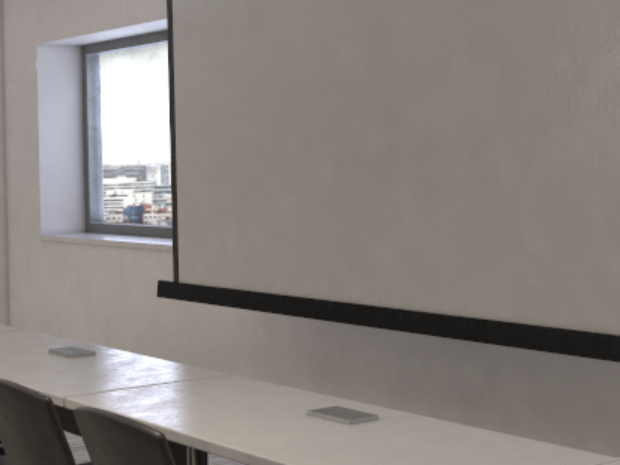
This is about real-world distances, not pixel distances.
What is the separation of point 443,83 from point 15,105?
18.2ft

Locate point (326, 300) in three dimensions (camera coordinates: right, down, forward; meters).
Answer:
(0.07, 0.30, 6.02)

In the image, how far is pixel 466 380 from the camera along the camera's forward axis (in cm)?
626

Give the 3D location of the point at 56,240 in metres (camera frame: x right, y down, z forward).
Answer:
(-1.84, 0.06, 9.61)

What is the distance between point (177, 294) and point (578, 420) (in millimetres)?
2295

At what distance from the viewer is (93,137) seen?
9997 millimetres

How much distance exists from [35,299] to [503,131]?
5.70 metres

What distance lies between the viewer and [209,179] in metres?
6.76

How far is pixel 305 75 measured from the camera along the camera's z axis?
6063 mm

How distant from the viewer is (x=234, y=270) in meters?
6.62

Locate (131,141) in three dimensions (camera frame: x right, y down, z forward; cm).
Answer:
(-129, -66, 955)

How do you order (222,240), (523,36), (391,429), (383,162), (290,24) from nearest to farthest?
1. (391,429)
2. (523,36)
3. (383,162)
4. (290,24)
5. (222,240)

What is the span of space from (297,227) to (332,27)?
94cm

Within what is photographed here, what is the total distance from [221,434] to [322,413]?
1.00 feet

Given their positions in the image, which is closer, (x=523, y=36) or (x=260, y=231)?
(x=523, y=36)

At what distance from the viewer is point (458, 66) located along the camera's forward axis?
17.2 feet

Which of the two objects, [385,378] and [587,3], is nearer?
[587,3]

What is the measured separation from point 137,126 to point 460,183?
4.59 meters

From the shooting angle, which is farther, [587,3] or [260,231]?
[260,231]

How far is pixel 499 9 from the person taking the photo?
16.6 ft

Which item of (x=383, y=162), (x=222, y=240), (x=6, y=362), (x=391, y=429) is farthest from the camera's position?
(x=222, y=240)

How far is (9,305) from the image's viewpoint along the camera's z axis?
10.3 metres

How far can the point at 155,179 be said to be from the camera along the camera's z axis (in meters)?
9.30
